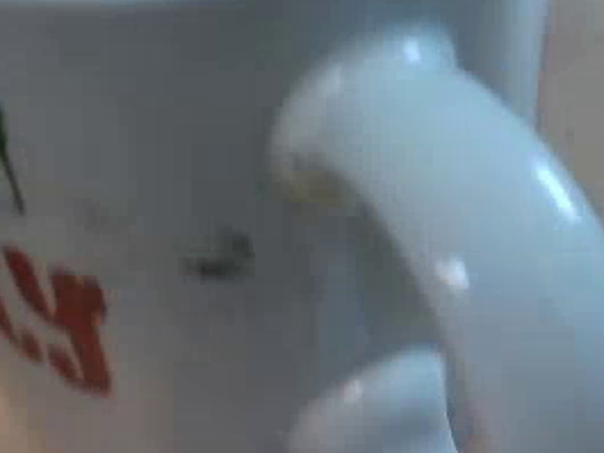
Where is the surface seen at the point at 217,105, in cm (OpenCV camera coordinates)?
(-0.8, -1.1, 12.4)

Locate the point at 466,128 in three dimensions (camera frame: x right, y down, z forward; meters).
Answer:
(0.014, -0.008, 0.119)

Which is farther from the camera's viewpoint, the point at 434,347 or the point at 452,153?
the point at 434,347

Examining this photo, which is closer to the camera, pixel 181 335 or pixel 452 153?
pixel 452 153

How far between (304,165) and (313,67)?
10 mm

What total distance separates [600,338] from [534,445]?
1.0cm

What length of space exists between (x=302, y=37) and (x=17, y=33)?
0.080 feet

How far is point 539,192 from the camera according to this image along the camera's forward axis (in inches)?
4.55

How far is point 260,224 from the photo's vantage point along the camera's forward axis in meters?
0.14

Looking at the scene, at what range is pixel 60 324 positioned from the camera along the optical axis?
15.5cm

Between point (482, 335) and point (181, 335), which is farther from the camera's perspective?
point (181, 335)

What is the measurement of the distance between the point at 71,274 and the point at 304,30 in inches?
1.63

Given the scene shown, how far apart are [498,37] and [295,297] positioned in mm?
35

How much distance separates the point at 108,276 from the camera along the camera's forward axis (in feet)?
0.47

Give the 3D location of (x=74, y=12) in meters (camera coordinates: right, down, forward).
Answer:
(-0.019, -0.018, 0.116)

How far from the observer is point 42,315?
0.509 ft

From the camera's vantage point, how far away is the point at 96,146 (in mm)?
128

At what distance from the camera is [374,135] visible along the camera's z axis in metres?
0.12

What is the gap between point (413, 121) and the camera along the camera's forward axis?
0.12m

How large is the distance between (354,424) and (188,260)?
36 mm

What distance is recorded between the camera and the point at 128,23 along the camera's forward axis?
0.12m
